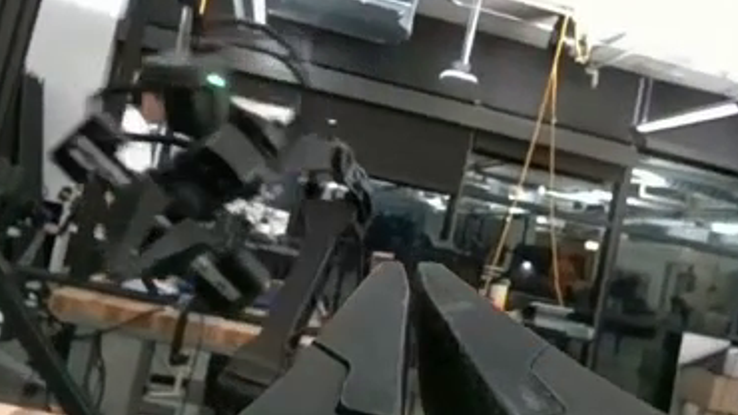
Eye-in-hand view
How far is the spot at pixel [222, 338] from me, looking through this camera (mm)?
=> ~1114 millimetres.
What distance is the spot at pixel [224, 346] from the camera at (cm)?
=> ~111.0 centimetres.
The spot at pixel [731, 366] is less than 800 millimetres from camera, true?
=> No.
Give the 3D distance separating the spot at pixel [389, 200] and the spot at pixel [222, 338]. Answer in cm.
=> ~69.3 centimetres.
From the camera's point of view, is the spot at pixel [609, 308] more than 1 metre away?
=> Yes.
